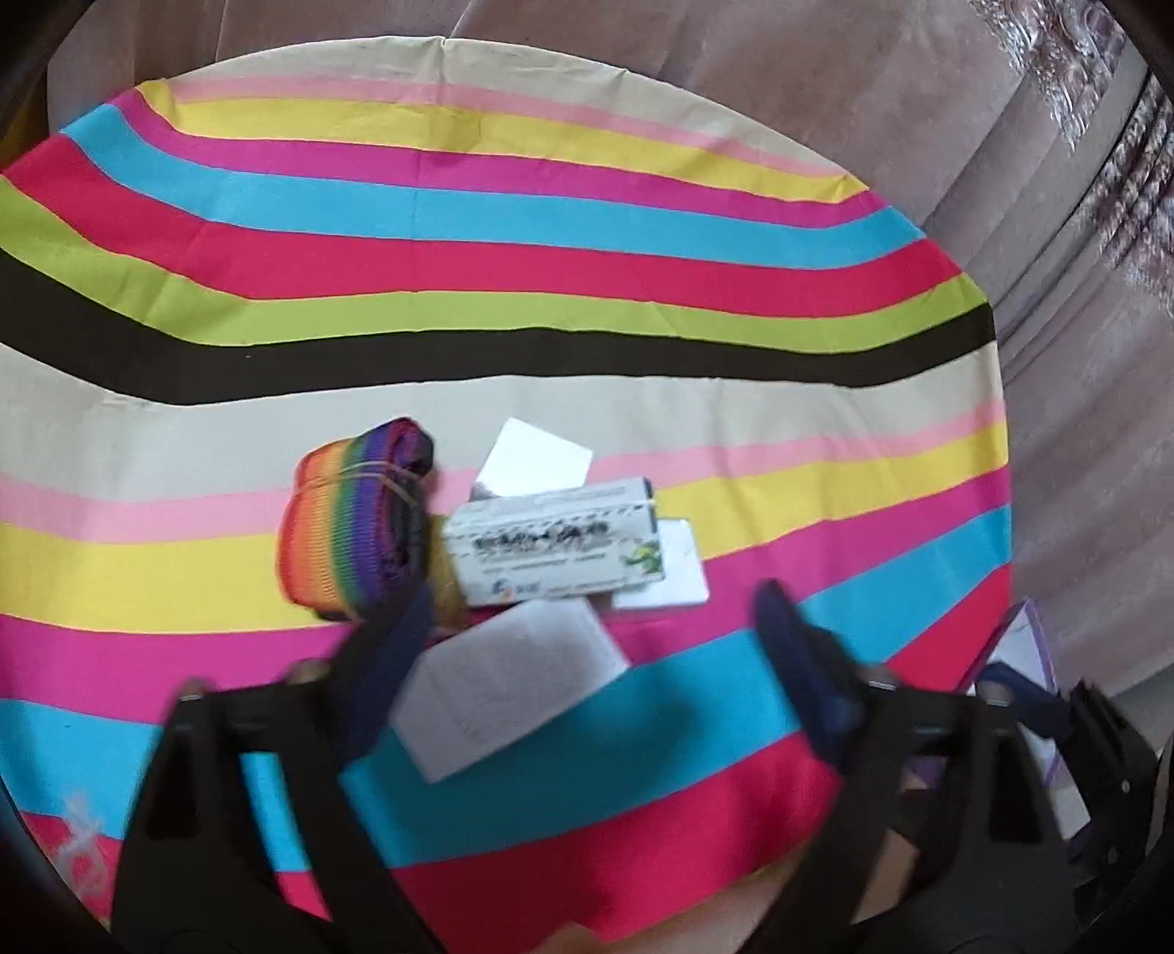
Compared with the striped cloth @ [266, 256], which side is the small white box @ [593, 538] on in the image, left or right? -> right
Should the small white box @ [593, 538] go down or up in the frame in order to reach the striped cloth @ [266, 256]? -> up
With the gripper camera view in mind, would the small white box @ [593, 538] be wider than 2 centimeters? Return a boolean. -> true
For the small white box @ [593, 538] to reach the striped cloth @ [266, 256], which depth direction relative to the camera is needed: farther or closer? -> farther
